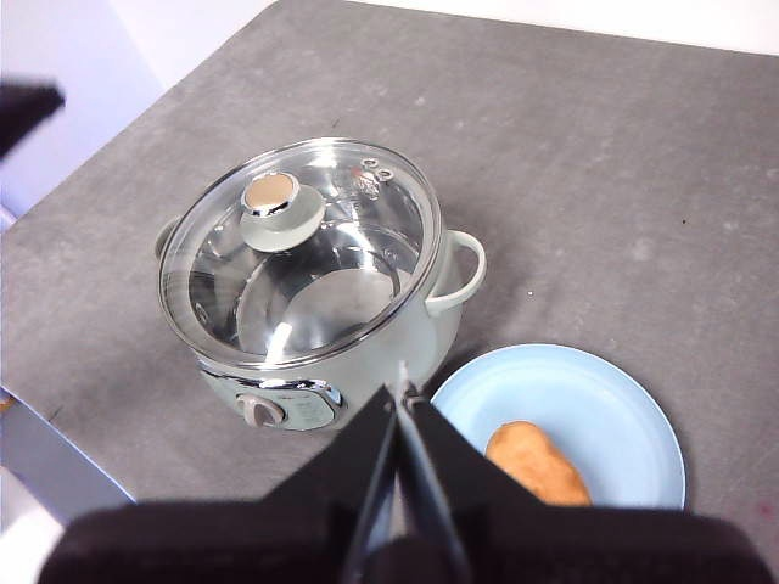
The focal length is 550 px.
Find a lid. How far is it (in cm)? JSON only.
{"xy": [334, 262], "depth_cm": 57.5}
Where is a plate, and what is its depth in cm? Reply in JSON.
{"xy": [601, 419], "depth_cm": 44.6}
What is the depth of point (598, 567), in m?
0.053
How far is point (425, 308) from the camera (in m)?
0.418
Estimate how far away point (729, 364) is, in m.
0.455
